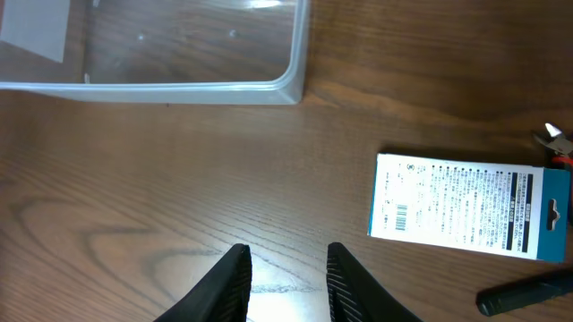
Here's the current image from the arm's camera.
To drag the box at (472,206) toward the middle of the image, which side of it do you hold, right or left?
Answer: left
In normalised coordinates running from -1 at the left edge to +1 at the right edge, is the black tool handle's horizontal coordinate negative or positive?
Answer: positive
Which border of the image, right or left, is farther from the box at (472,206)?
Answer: left
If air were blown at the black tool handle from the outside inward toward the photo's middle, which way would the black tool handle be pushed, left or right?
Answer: left
